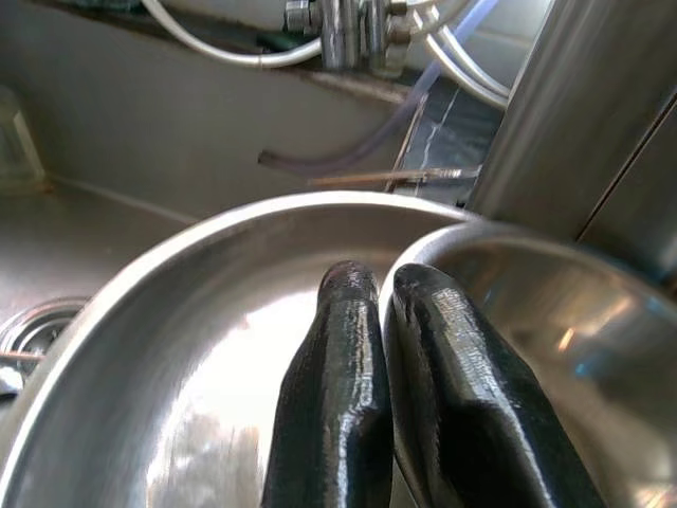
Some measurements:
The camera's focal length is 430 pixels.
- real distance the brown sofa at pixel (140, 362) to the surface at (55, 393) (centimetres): brown sofa not visible
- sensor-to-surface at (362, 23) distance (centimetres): 23.7
